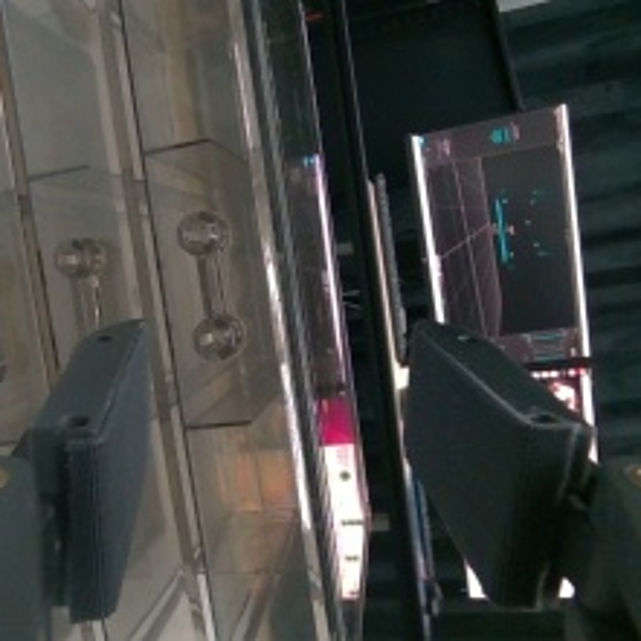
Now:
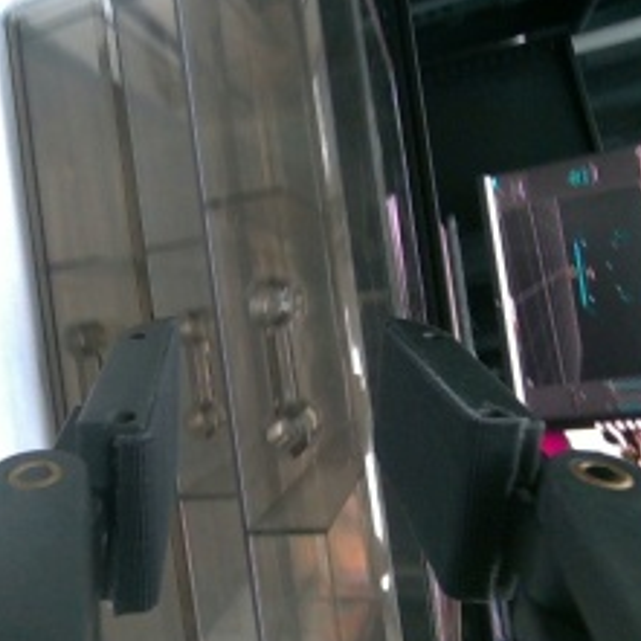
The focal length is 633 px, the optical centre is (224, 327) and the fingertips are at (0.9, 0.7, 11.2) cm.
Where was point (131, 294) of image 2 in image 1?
[15, 226]
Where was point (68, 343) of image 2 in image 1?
out of view
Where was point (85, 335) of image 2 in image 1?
out of view
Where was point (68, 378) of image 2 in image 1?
out of view
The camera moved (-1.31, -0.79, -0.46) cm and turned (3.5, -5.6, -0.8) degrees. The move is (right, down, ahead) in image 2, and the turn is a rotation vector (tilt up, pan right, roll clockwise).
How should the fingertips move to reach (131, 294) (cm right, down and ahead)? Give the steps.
Match in image 1: (15, 226)
Lens distortion: small
With the camera's turn undone = (15, 226) rotated by (-3.5, 5.6, 0.8) degrees = (84, 265)
Parallax in x = 84 − 131 = -47 px
Pixels from centre = 84 − 224 = -140 px
Depth = (focal length × move right − pixels from centre × move ahead) ÷ parallax = (633 × (-1.31) − (-140) × (-0.46)) ÷ (-47) = (-829.23 − 64.4) ÷ (-47) = -893.63 ÷ (-47) = 19.0 cm
Right of the camera = (x − centre x) × depth ÷ focal length = (131 − 224) × 19.0 ÷ 633 = -2.8 cm
Down from the camera = (y − centre y) × depth ÷ focal length = (294 − 327) × 19.0 ÷ 633 = -1.0 cm
Offset = (right, down, depth) − fingertips = (-2.8, -1.0, 19.0) − (0.9, 0.7, 11.2) = (-3.7, -1.7, 7.8) cm
Between the fingers? no
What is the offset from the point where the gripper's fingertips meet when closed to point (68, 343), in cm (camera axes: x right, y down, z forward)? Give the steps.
Match in image 1: out of view, so can't triangulate
Estimated depth ≈ 19.0 cm
Right of the camera = (x − centre x) × depth ÷ focal length = (68 − 224) × 19.0 ÷ 633 = -4.7 cm
Down from the camera = (y − centre y) × depth ÷ focal length = (343 − 327) × 19.0 ÷ 633 = 0.5 cm
Offset = (right, down, depth) − fingertips = (-4.7, 0.5, 19.0) − (0.9, 0.7, 11.2) = (-5.6, -0.2, 7.8) cm
Between the fingers? no
